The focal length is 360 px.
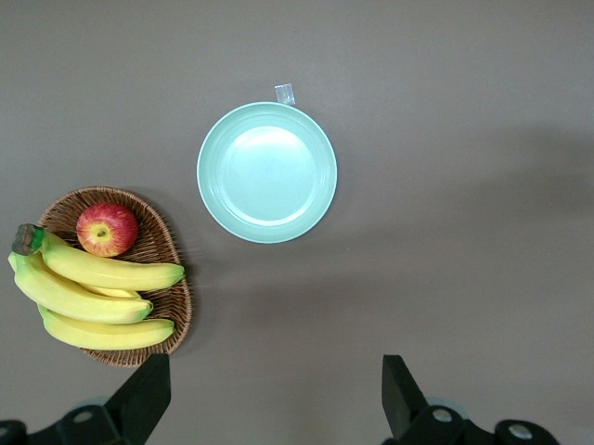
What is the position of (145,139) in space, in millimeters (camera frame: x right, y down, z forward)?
(-224, -126, 518)

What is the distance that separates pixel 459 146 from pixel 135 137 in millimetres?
469

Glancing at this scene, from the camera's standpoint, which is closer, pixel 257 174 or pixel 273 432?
pixel 257 174

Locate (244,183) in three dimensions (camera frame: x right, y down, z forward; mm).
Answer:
(-80, -63, 524)

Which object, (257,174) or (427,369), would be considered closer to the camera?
(257,174)

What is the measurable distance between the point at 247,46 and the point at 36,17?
0.952 feet

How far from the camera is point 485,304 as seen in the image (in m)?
0.563

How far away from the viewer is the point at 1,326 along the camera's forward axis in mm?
573

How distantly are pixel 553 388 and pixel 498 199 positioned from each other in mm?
332

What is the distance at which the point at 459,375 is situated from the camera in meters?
0.583

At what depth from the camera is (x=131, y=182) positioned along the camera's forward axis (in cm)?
53.0

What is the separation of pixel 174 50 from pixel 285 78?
15.8 centimetres

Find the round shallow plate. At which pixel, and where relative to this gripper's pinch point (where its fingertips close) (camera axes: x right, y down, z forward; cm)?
(268, 172), offset (-3.5, -14.0, 35.8)

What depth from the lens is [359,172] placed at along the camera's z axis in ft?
1.728

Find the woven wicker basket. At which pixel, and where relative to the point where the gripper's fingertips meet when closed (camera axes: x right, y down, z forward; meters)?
(164,257), offset (-0.191, -0.016, 0.371)

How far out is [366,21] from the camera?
0.489 meters

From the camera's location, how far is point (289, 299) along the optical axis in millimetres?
563

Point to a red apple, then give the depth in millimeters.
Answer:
[106, 229], 477 millimeters

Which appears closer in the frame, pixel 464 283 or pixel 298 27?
pixel 298 27

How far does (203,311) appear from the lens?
56.7 cm
